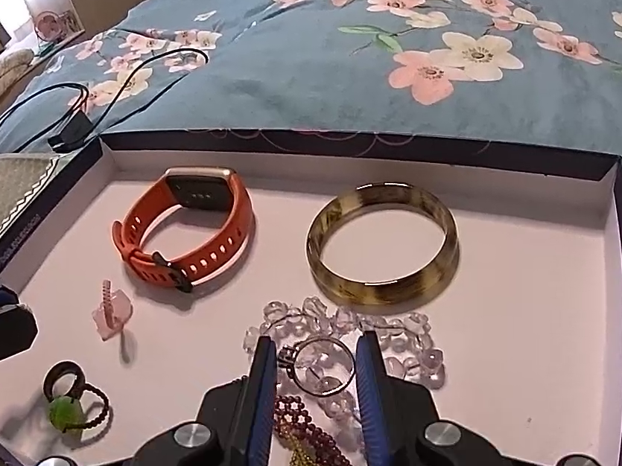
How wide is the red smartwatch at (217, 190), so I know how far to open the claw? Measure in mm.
66 millimeters.
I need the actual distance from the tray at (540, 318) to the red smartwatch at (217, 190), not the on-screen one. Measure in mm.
153 millimeters.
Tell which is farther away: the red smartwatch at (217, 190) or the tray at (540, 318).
The red smartwatch.
